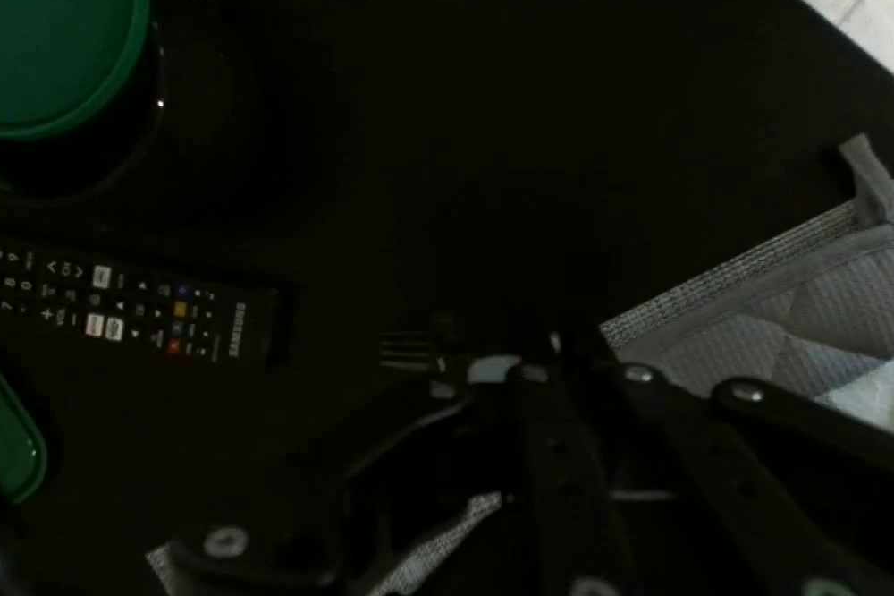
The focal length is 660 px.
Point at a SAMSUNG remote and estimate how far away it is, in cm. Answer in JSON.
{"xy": [110, 301], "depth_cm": 31.3}
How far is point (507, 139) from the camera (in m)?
0.31
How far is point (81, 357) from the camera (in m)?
0.34
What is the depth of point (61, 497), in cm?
34.9
